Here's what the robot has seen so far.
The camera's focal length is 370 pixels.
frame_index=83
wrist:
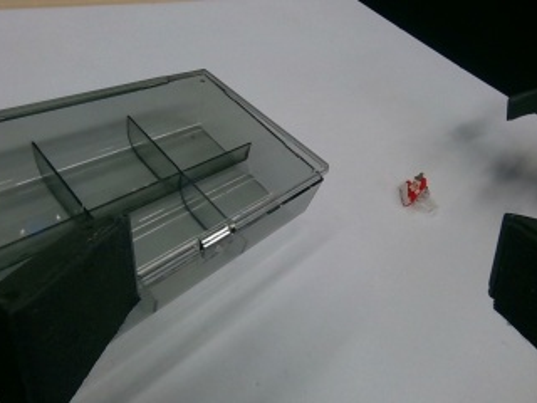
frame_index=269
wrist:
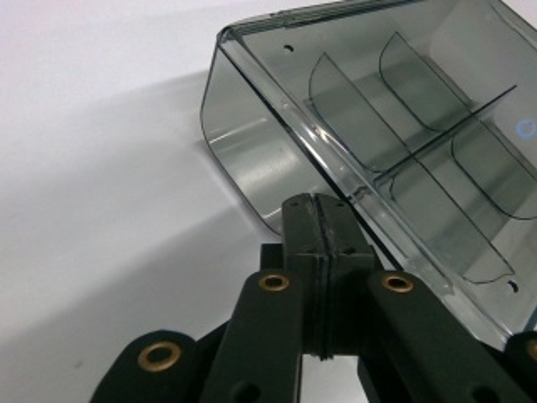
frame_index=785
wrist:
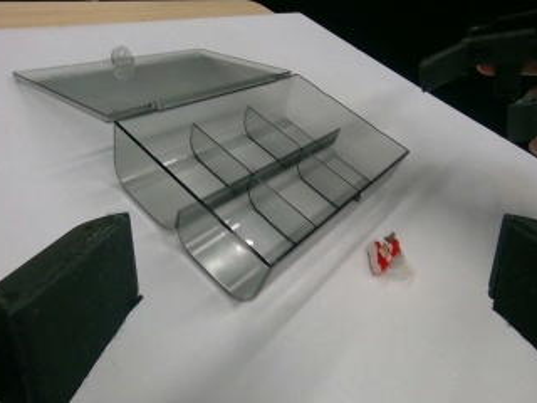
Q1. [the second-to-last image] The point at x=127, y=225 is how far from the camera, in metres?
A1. 0.124m.

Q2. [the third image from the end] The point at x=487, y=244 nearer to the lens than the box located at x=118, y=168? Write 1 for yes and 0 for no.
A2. 0

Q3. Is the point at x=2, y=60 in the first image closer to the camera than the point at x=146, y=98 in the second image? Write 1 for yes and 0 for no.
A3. 0

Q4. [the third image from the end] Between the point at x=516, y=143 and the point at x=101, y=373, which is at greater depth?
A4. The point at x=516, y=143.

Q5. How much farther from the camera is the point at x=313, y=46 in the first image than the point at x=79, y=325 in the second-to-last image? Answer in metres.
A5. 0.359m.

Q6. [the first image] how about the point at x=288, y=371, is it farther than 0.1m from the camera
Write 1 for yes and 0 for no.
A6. 1

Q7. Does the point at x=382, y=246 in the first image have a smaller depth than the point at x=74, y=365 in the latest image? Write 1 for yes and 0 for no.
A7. 0

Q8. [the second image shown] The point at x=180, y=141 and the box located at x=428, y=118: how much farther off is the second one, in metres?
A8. 0.061m.

